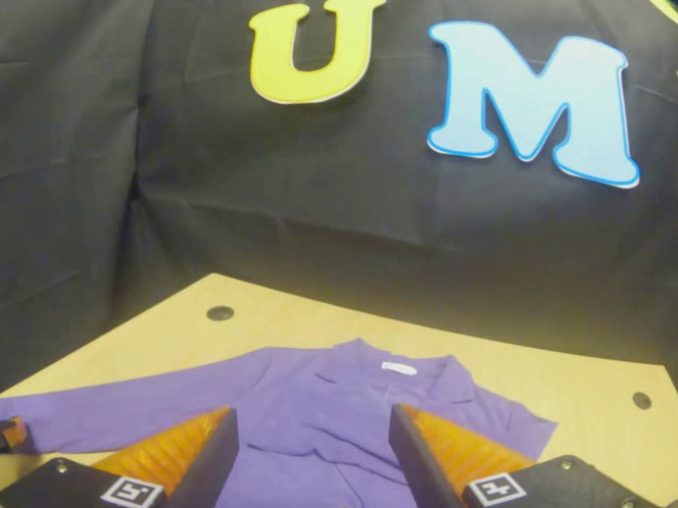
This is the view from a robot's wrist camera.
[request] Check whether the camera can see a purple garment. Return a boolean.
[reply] true
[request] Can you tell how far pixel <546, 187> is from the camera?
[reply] 42.0 centimetres
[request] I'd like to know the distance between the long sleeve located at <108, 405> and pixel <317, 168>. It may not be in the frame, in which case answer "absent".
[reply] 56.7 centimetres
